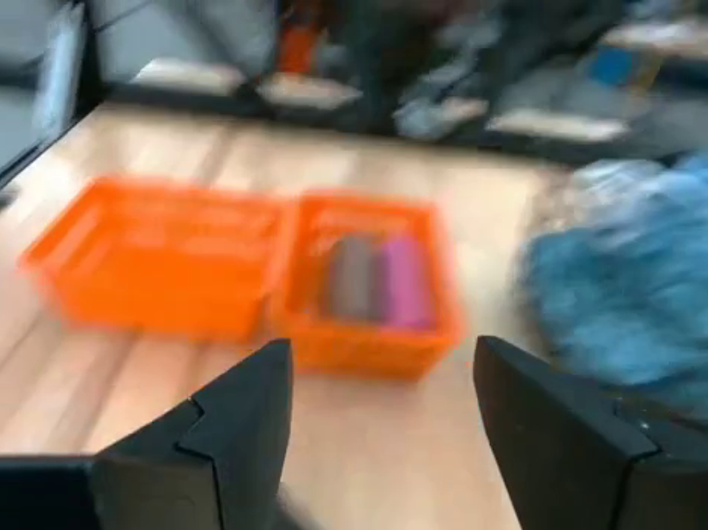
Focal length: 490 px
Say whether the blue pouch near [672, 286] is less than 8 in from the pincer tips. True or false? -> False
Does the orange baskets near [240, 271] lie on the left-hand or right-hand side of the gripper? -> left
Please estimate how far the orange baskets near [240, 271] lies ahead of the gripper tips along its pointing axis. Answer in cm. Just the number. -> 27.3
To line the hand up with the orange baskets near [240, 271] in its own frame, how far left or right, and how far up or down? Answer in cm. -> left 8.8, then down 8.1
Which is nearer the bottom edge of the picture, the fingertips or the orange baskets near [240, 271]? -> The fingertips
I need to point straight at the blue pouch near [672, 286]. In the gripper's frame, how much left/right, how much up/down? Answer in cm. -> right 22.9, then down 7.3
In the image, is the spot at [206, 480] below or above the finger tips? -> Below
